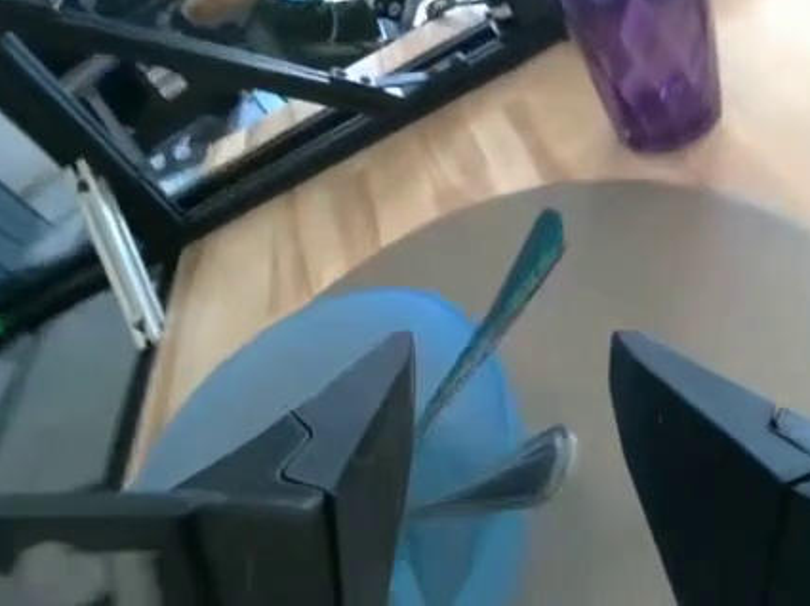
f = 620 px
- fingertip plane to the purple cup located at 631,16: 23 cm
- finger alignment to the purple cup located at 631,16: right: 7 cm; up: 6 cm
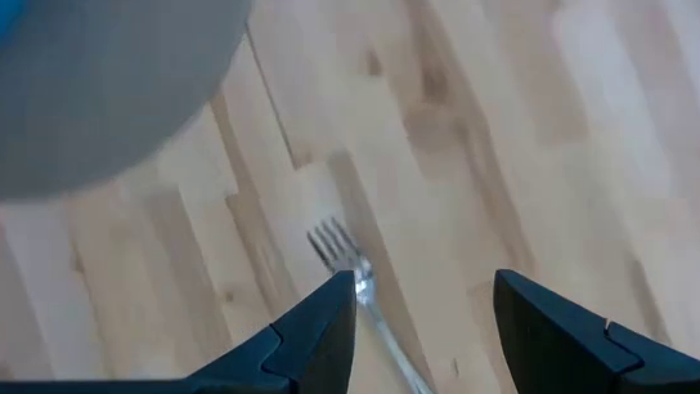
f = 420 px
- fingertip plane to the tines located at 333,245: 19 cm
